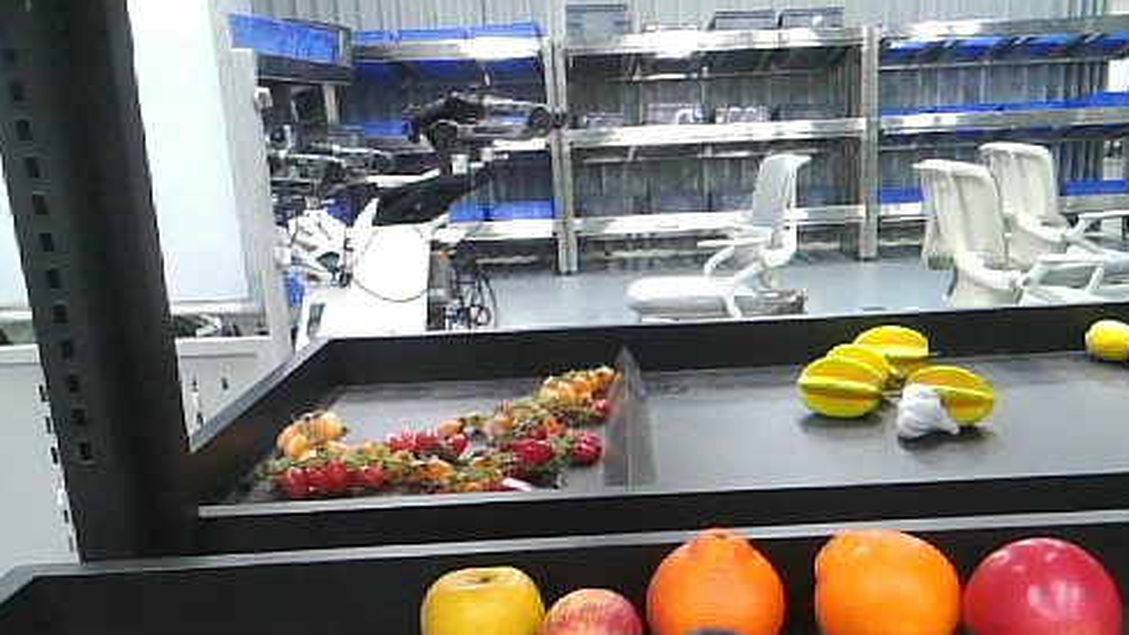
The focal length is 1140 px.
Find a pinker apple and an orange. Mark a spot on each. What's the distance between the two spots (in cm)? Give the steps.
Pinker apple: pixel (587, 622), depth: about 71.0 cm
Orange: pixel (885, 583), depth: about 72.0 cm
Difference in the image plane: about 18.8 cm
Depth difference = 72.0 - 71.0 = 1.0 cm
Distance = sqrt(difference in the image plane^2 + depth difference^2) = sqrt(18.8^2 + 1.0^2) = 18.8 cm
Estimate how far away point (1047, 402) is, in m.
1.358
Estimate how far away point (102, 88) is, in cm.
77.3
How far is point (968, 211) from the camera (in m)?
3.015
